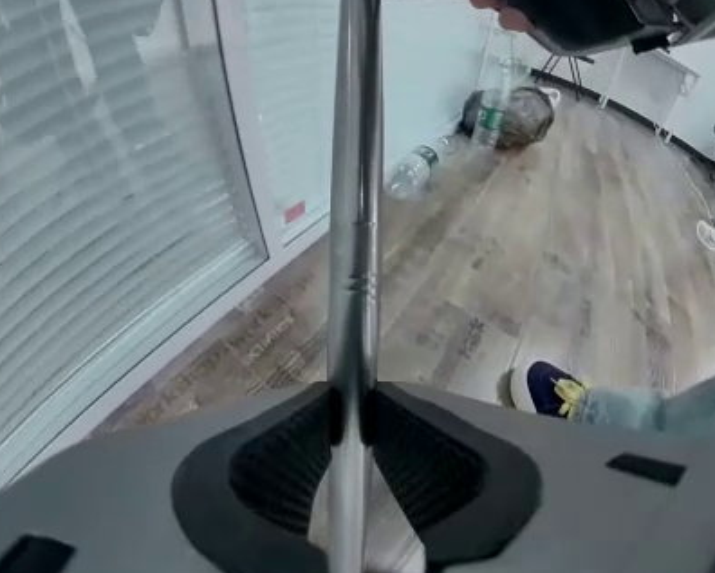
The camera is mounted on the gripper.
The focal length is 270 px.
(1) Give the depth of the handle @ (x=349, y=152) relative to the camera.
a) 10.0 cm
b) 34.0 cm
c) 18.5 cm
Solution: a)
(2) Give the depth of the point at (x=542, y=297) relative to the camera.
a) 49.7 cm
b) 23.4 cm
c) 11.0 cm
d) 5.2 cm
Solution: a)
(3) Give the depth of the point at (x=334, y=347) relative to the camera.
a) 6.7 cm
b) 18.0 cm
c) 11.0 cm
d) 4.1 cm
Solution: c)
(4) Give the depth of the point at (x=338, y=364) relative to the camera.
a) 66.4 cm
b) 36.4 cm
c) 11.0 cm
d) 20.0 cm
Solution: c)
